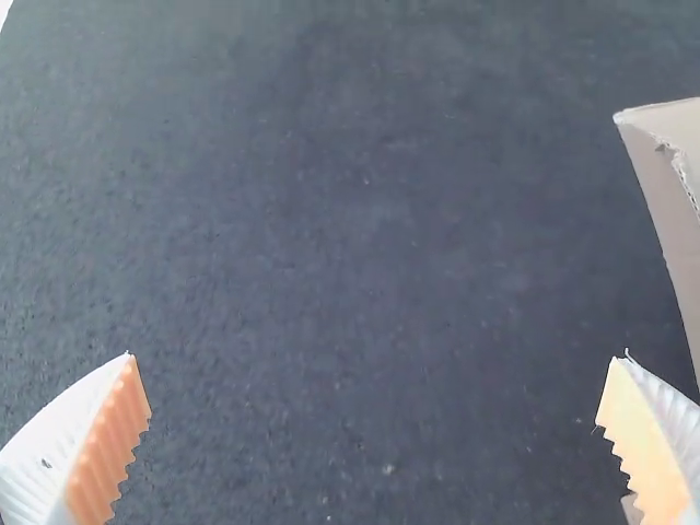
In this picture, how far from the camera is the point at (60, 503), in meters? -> Its depth is about 0.080 m.
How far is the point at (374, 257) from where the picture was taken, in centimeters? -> Maybe 32.1 cm.
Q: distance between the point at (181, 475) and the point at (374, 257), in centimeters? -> approx 15.3 cm
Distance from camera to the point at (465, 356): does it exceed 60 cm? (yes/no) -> No
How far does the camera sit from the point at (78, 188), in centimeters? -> Roughly 35.7 cm.
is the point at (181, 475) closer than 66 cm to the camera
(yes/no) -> Yes
